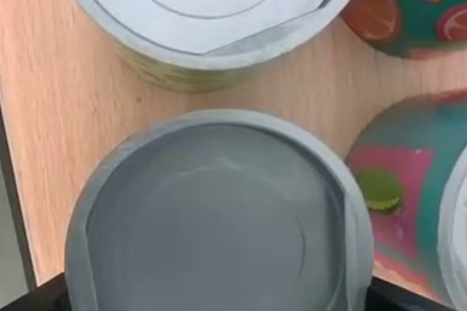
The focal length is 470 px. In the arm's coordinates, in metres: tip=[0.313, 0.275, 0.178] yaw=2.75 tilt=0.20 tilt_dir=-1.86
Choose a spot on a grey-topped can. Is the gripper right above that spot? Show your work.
Grey-topped can: at (215, 255)
Spot straight below the gripper: (222, 287)
Offset right in the picture: about -0.002 m
Offset up in the picture: about 0.010 m
Picture right, in the arm's axes = (cos(yaw), sin(yaw)) = (cos(2.75), sin(2.75)) = (-0.924, 0.382)
Picture up, in the arm's axes = (-sin(yaw), cos(yaw)) = (-0.382, -0.924)
Move = offset right * picture right + offset up * picture up = -0.002 * (-0.924, 0.382) + 0.010 * (-0.382, -0.924) = (-0.002, -0.010) m
New position = tip + move = (0.313, 0.275) + (-0.002, -0.010) = (0.311, 0.265) m
Length of the move = sqrt((-0.002)^2 + (-0.010)^2) = 0.010 m
Lined up (within 0.02 m)? 0.010 < 0.02, so yes
